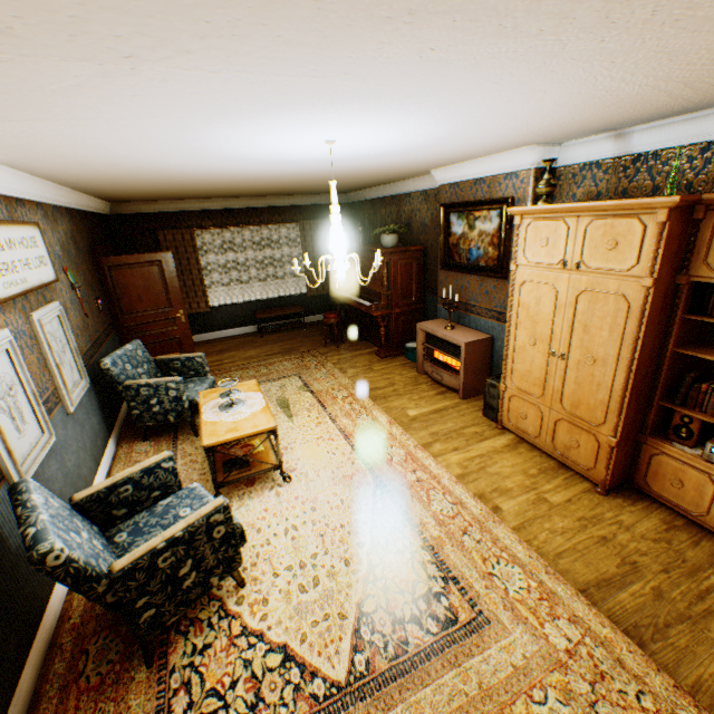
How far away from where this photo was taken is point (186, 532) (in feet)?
7.07

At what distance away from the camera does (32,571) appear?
2457mm

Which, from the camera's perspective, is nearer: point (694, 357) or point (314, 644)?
point (314, 644)

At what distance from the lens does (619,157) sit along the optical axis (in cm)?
352

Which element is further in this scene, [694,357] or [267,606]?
[694,357]

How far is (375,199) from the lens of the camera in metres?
8.12

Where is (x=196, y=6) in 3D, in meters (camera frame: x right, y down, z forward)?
(-0.48, -1.04, 1.06)

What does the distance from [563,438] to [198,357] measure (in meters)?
4.71

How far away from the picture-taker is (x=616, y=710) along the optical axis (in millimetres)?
1920

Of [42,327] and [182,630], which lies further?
[42,327]

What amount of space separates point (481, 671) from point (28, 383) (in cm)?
381

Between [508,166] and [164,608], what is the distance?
17.2 ft

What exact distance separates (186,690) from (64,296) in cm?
406

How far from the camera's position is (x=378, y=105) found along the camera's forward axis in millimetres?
2119

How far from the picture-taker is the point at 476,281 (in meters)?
5.21

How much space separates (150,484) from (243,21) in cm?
293

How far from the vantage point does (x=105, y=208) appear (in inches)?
274

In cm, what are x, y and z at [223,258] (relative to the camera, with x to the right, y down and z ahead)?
(-323, -239, 865)

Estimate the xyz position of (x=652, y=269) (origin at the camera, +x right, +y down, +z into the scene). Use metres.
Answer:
(2.19, -0.65, 2.65)

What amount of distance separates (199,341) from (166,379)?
483cm

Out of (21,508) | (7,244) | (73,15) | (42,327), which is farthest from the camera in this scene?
(42,327)

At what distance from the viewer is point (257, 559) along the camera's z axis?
2926 millimetres

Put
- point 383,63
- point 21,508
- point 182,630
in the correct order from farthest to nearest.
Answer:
1. point 182,630
2. point 21,508
3. point 383,63
